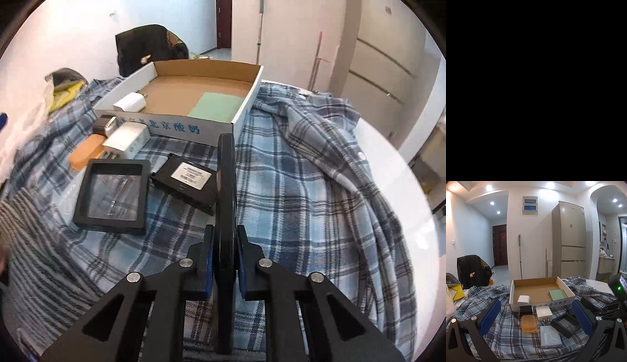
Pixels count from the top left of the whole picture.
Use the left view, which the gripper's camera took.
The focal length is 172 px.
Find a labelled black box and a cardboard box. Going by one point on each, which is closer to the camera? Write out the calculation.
Labelled black box: pixel (189, 178), depth: about 14.5 cm
Cardboard box: pixel (195, 86), depth: about 26.9 cm
Compare the depths: 14.5 < 26.9
Answer: labelled black box
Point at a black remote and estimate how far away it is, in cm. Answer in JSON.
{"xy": [225, 173], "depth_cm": 11.7}
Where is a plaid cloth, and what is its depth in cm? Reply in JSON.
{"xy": [306, 181], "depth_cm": 16.4}
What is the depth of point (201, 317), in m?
0.096
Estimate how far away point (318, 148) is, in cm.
16.5
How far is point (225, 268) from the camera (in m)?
0.085
